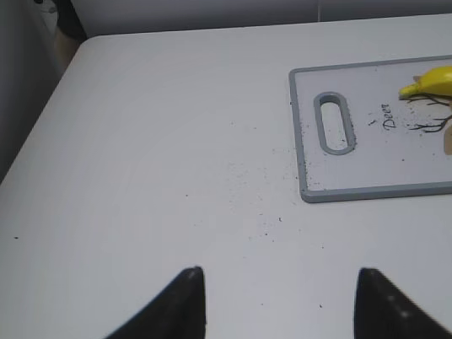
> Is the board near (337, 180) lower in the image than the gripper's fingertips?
no
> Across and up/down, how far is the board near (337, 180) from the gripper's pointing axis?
right: 6.4cm, down: 6.9cm
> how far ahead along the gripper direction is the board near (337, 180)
30.5cm
